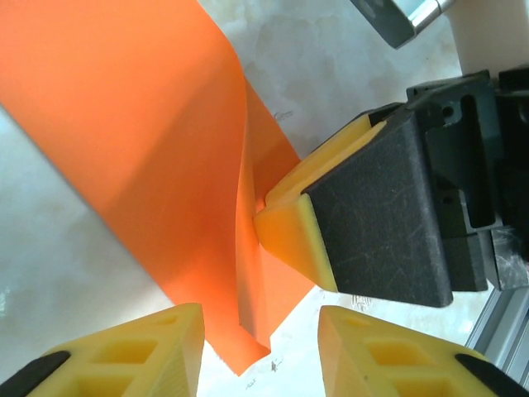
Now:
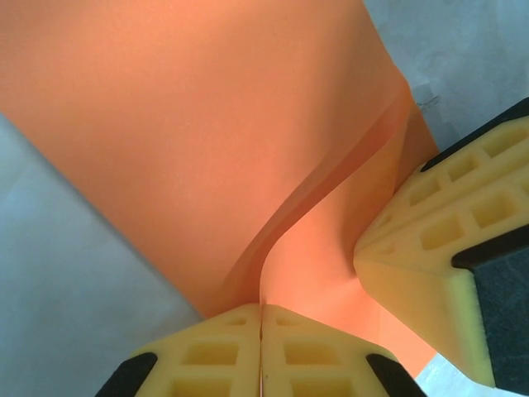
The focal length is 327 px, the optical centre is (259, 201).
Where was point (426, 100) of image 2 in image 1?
[282, 111]
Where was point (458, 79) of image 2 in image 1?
[307, 103]
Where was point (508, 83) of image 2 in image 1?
[347, 112]
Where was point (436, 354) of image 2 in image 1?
[297, 297]
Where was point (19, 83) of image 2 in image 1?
[13, 57]
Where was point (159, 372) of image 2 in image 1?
on the gripper
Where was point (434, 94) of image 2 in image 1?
[289, 109]
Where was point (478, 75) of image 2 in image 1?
[323, 103]
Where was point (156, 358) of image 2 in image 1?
on the gripper
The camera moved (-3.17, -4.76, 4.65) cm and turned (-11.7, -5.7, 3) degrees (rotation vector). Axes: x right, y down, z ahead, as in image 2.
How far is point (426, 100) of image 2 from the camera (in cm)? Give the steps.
Match in image 1: (282, 111)
Lens distortion: small
With the camera's turn undone = (282, 111) rotated by (11.7, 5.7, -3) degrees = (311, 30)
Disparity in x = 311 − 426 = -115 px
Pixels from centre = 311 − 259 = 52 px
Depth = (focal length × move right − pixels from centre × move ahead) ÷ disparity = (327 × (-3.17) − 52 × 4.65) ÷ (-115) = (-1036.59 − 241.8) ÷ (-115) = -1278.39 ÷ (-115) = 11.1 cm
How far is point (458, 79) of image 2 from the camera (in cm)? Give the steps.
Match in image 1: (307, 103)
Lens distortion: small
With the camera's turn undone = (307, 103) rotated by (11.7, 5.7, -3) degrees = (339, 18)
Disparity in x = 339 − 458 = -119 px
Pixels from centre = 339 − 259 = 80 px
Depth = (focal length × move right − pixels from centre × move ahead) ÷ disparity = (327 × (-3.17) − 80 × 4.65) ÷ (-119) = (-1036.59 − 372) ÷ (-119) = -1408.59 ÷ (-119) = 11.8 cm
